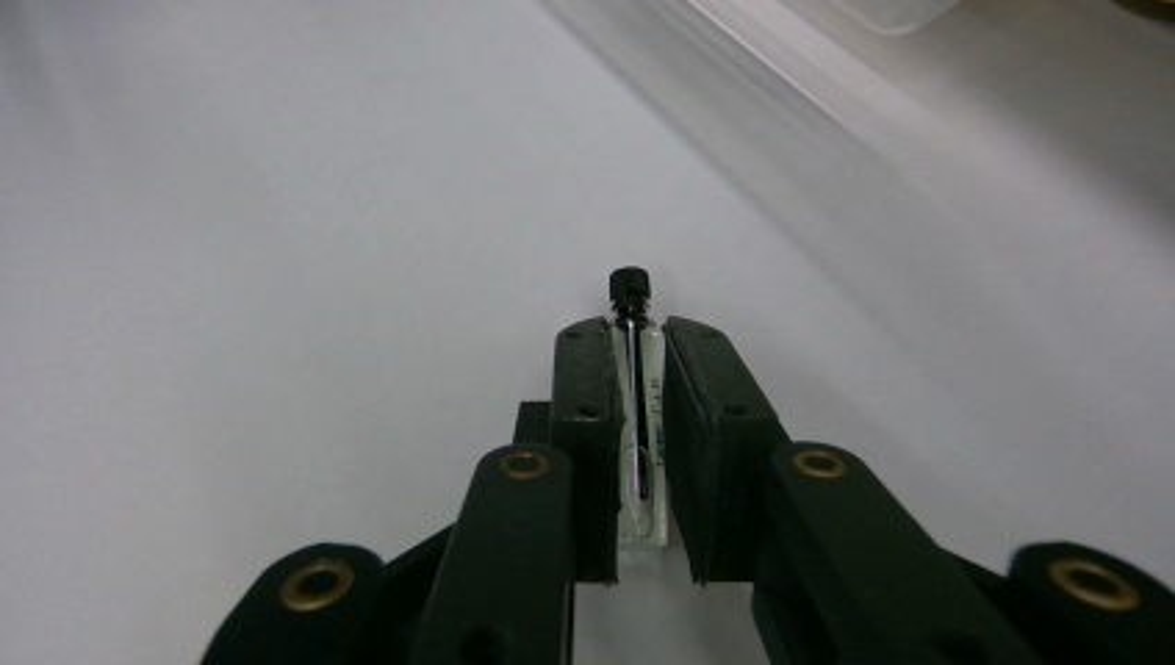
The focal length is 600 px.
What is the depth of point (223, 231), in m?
0.15
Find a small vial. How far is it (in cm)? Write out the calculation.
Pixel: (638, 339)
Endpoints: (634, 267), (645, 546)
Size in pixels = √((645 - 634)² + (546 - 267)²) = 279 px
True size ≈ 4.6 cm
Depth = focal length · true size / size in pixels = 600 · 4.6 / 279 = 9.9 cm
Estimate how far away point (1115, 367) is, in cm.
11.4
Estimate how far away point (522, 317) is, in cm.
13.3
